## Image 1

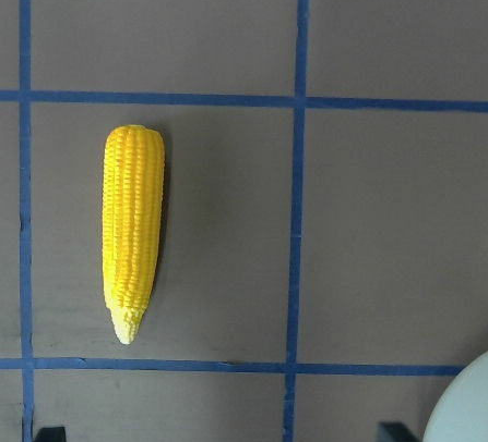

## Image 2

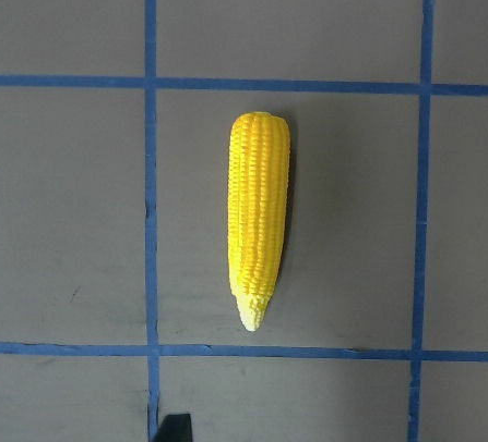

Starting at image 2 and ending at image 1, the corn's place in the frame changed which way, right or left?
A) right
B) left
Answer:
B
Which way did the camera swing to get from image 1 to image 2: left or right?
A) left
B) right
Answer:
A
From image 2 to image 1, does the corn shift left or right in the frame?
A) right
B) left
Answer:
B
